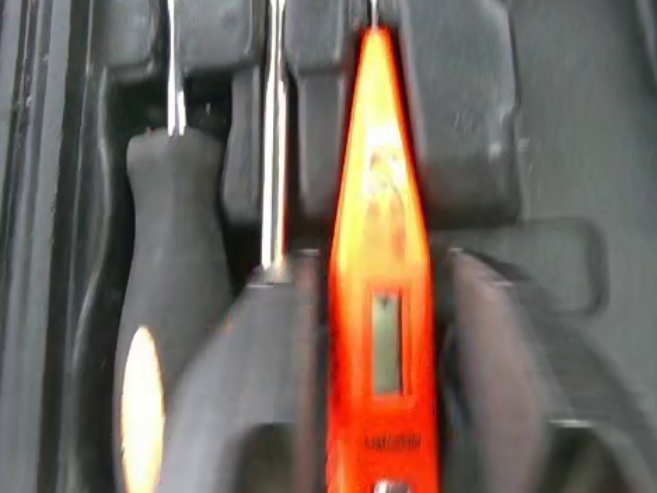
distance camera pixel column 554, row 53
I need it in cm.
The camera is 11.4 centimetres from pixel column 554, row 53.
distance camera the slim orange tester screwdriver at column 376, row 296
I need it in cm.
The camera is 8.8 centimetres from the slim orange tester screwdriver at column 376, row 296.
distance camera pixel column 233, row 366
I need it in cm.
The camera is 7.1 centimetres from pixel column 233, row 366.
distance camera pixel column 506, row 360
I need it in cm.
The camera is 7.3 centimetres from pixel column 506, row 360.
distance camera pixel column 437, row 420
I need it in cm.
The camera is 8.9 centimetres from pixel column 437, row 420.
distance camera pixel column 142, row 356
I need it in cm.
The camera is 10.1 centimetres from pixel column 142, row 356.
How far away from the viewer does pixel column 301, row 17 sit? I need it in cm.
Approximately 11.0 centimetres.
